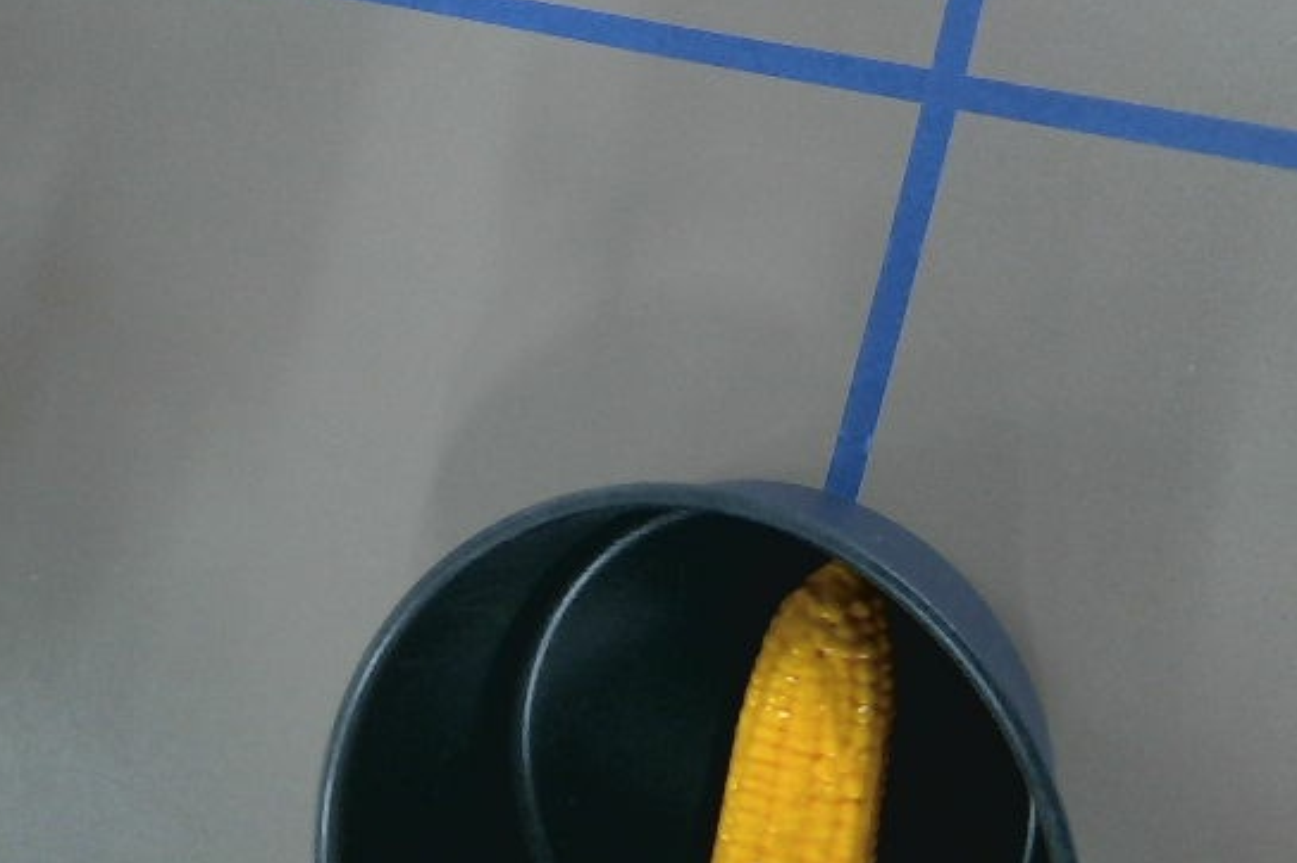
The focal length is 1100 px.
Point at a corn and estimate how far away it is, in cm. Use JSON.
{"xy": [816, 714], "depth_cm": 28.5}
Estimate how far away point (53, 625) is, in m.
0.392
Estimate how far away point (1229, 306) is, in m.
0.289
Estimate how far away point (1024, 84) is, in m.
0.308
